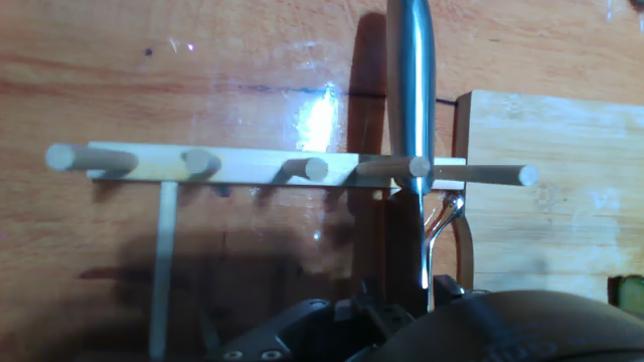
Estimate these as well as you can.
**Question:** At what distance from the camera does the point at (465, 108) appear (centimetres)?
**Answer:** 28.4

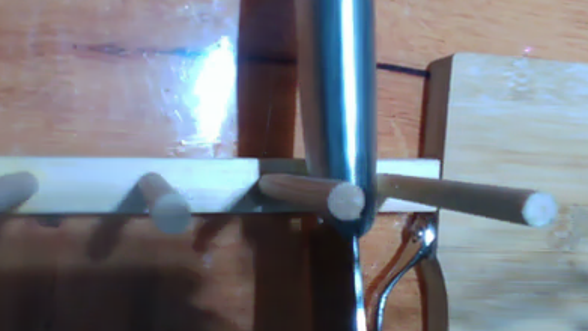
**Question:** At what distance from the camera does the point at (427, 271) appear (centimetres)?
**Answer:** 27.4

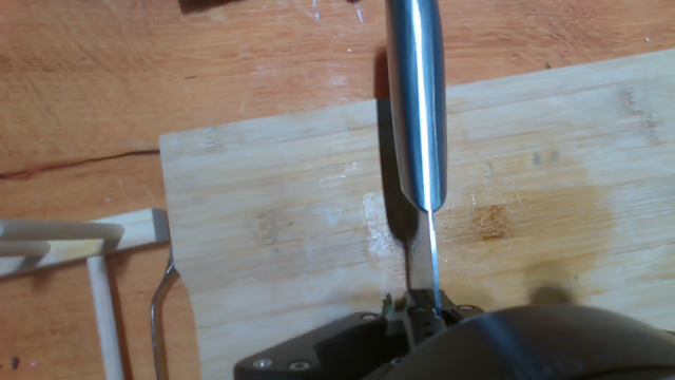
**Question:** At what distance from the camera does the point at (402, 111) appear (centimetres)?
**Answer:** 18.7

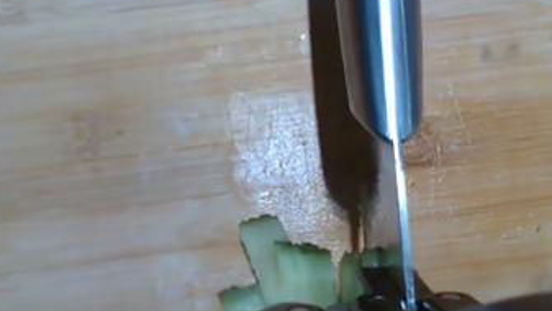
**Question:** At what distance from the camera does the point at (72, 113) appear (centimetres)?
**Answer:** 28.3

